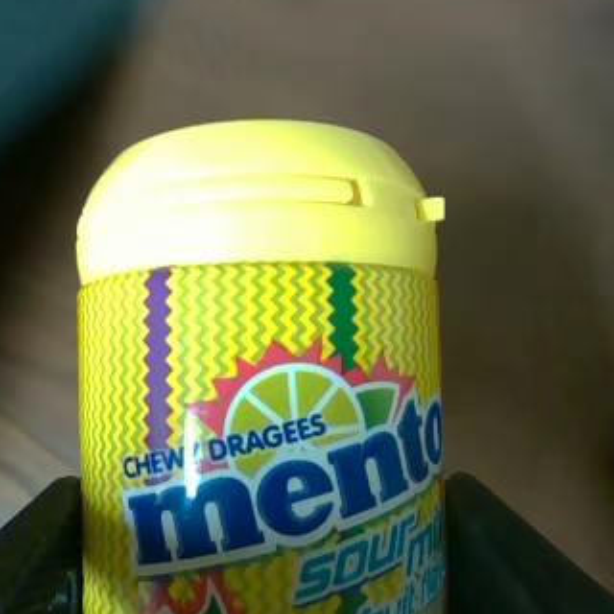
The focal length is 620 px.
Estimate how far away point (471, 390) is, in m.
0.21
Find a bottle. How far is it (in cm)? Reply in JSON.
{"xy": [258, 306], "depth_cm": 7.4}
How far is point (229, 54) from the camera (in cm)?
26.7
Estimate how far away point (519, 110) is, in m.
0.24
